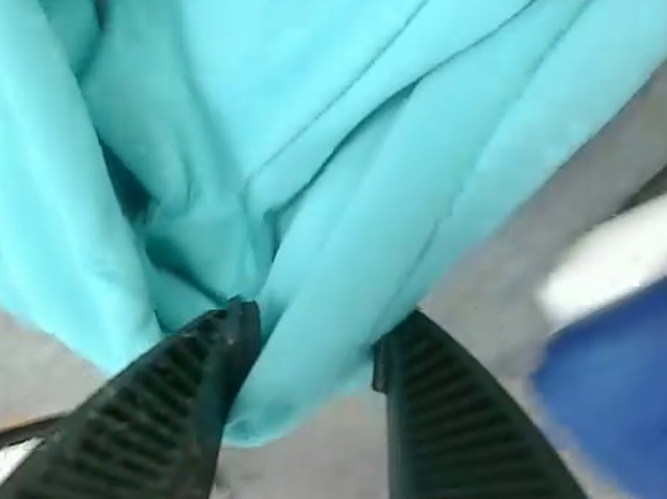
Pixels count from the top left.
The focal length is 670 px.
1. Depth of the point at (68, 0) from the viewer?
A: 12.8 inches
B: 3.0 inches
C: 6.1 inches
C
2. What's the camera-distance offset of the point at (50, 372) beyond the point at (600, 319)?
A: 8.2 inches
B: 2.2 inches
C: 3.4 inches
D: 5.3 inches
C
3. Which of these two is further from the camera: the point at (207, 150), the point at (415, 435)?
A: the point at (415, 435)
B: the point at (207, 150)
B
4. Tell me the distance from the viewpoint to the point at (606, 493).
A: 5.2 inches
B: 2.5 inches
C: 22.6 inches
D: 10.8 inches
D
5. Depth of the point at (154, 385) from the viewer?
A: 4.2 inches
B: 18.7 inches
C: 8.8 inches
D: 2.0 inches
A
